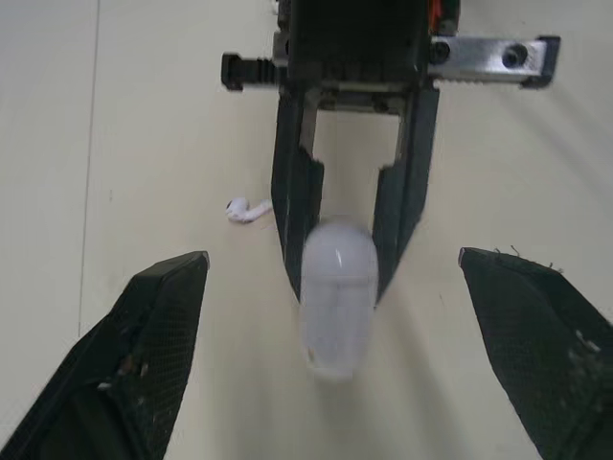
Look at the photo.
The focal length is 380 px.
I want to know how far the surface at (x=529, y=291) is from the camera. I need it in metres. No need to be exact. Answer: 0.07 m
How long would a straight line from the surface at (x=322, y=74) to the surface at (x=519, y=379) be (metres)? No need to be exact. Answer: 0.09 m
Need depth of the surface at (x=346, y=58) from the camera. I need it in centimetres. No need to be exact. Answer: 10 cm
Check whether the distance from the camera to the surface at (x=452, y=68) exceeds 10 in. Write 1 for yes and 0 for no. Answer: 0
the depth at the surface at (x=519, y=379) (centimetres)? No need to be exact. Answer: 7 cm
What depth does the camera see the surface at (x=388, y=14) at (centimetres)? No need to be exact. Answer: 10 cm
